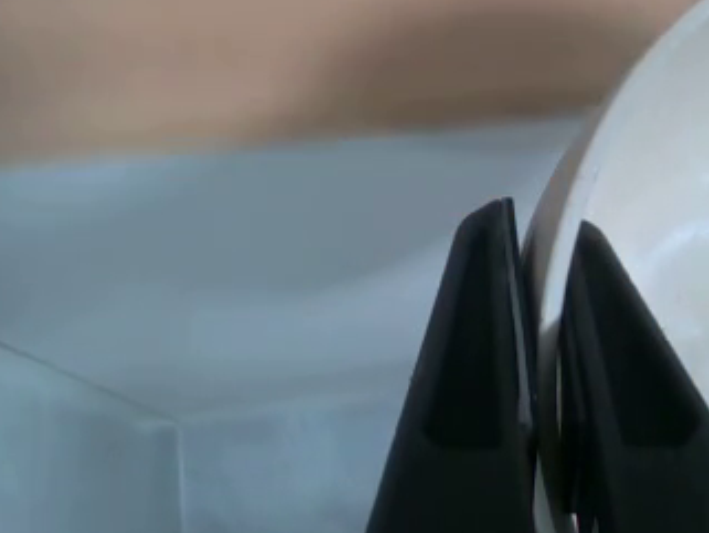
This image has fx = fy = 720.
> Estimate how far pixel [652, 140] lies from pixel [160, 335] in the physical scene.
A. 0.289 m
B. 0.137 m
A.
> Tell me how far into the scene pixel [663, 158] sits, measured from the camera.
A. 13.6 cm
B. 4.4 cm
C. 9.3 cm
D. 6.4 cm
A.
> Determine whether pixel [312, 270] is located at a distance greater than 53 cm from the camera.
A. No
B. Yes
A.
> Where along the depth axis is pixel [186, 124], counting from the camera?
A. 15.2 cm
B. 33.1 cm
A.
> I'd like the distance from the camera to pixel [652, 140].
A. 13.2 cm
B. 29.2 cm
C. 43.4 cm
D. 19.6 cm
A.
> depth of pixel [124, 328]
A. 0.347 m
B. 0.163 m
A.
